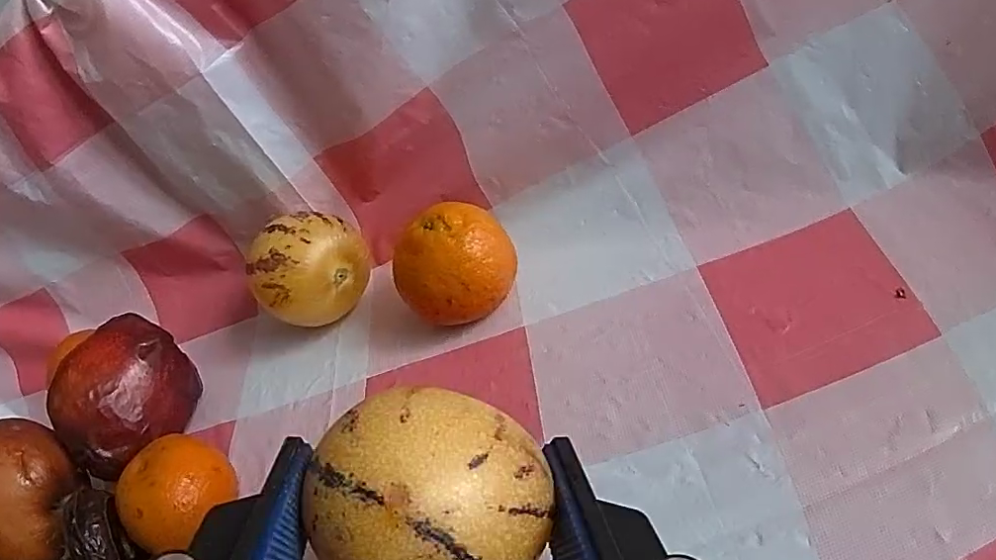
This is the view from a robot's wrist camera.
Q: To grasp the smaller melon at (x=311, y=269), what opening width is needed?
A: approximately 4.6 centimetres
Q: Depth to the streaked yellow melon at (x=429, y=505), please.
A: approximately 9.1 centimetres
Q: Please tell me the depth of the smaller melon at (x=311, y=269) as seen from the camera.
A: approximately 20.9 centimetres
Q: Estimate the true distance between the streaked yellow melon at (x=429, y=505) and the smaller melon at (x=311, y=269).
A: approximately 13.2 centimetres
